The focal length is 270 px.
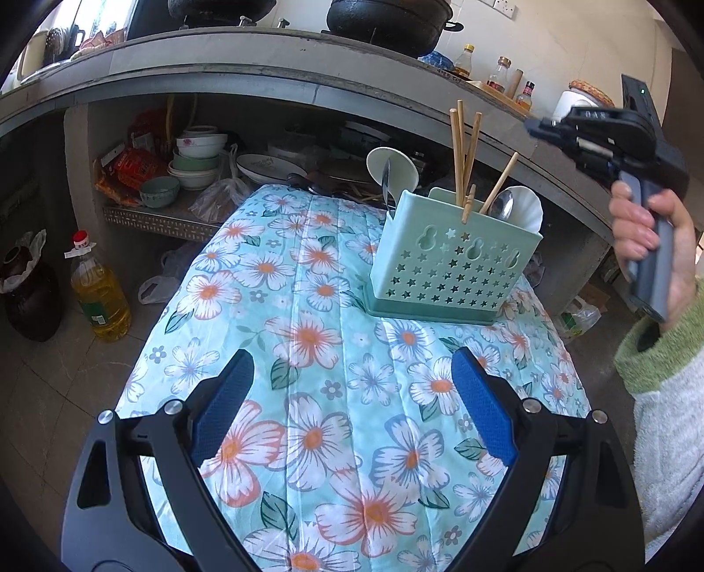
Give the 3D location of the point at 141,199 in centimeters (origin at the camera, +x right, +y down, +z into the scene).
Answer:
(-53.9, -20.4, 50.6)

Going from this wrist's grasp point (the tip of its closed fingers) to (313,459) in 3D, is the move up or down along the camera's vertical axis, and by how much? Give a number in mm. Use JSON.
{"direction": "down", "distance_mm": 88}

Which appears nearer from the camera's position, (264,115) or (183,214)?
(183,214)

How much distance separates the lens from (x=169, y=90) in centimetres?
31.3

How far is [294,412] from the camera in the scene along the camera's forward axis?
0.591 feet

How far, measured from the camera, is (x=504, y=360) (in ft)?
0.930

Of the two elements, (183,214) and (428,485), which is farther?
(183,214)

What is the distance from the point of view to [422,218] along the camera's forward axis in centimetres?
23.7

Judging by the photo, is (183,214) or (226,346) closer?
(226,346)

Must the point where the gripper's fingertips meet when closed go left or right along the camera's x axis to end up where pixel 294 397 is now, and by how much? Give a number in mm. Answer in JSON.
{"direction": "left", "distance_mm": 45}

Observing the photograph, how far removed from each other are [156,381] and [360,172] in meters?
0.648

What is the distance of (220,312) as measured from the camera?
0.733 ft

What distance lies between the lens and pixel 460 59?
2.020ft

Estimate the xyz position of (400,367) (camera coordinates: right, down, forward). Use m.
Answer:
(0.045, 0.085, 0.249)

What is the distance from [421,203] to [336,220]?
0.218 m

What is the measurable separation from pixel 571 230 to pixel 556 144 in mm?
577

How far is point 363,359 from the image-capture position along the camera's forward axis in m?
0.245

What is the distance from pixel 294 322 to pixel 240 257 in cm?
10.8

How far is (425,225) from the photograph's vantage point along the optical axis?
242mm

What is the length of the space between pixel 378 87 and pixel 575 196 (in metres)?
0.447

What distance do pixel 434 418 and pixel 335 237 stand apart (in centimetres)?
27.3

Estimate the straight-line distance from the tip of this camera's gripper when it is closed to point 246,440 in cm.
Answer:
10.6

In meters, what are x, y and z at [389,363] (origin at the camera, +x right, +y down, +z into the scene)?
(0.034, 0.080, 0.250)

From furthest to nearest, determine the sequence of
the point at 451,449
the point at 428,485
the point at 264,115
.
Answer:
1. the point at 264,115
2. the point at 451,449
3. the point at 428,485

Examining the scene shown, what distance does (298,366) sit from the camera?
0.214 m

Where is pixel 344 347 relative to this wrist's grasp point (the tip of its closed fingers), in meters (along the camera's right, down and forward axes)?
(-0.008, 0.029, 0.119)

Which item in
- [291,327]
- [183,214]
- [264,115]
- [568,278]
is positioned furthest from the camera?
[264,115]
